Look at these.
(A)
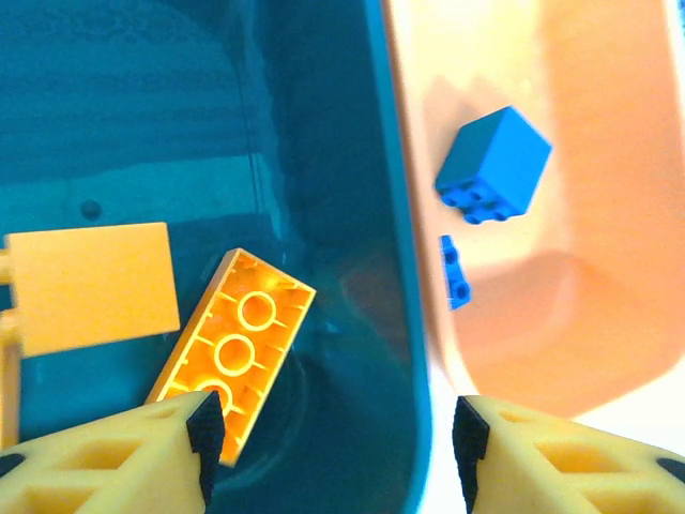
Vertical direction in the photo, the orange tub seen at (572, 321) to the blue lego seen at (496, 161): up.
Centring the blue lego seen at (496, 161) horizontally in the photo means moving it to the left.
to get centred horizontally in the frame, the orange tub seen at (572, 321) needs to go left.
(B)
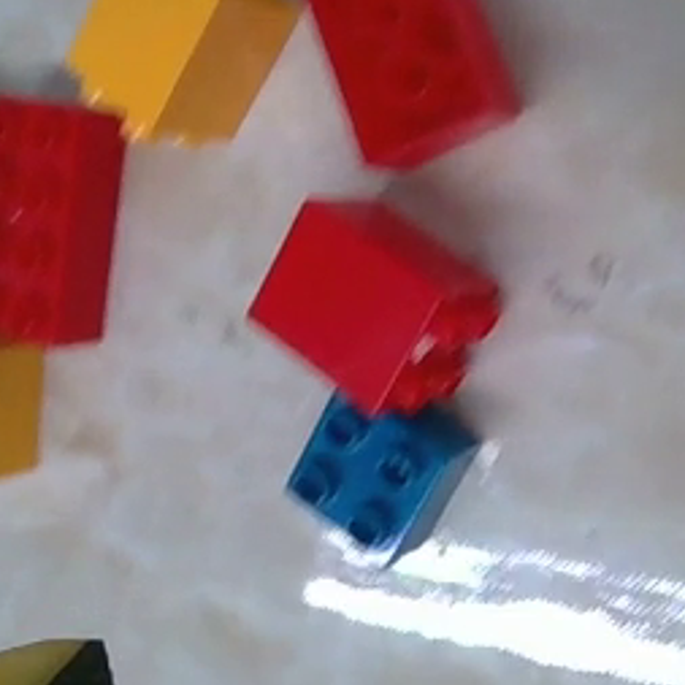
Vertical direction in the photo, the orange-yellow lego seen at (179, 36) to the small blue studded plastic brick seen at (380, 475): down.
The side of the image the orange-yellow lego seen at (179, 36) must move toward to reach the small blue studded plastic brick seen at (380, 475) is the right.
